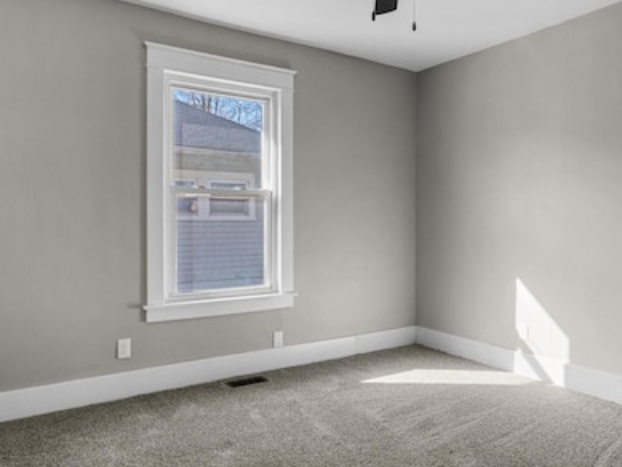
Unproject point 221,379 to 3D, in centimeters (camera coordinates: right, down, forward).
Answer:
(-66, 109, 383)

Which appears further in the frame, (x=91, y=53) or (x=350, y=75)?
(x=350, y=75)

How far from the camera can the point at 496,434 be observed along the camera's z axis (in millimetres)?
2843

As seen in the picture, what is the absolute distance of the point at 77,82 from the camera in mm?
3316

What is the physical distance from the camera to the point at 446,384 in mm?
3707

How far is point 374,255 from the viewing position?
471cm

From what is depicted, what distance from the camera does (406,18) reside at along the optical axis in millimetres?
3640

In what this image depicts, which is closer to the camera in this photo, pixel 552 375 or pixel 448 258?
pixel 552 375

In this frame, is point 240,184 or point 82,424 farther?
point 240,184

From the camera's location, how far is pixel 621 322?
3331 millimetres

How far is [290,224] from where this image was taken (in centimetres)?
419

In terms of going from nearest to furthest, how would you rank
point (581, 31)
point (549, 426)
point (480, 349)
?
point (549, 426), point (581, 31), point (480, 349)

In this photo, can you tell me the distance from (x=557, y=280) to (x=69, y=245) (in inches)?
133

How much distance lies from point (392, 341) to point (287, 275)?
1.32 meters

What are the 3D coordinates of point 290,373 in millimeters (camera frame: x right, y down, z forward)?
(-158, 1095, 4016)

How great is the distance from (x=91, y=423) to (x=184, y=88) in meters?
2.32

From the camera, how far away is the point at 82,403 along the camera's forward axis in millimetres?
3321

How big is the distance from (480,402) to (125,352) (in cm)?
239

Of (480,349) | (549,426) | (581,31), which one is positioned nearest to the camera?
(549,426)

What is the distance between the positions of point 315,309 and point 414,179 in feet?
5.32

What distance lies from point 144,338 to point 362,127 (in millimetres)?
2540

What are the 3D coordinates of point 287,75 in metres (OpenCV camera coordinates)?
(-0.19, -1.27, 4.15)

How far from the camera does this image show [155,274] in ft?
11.7
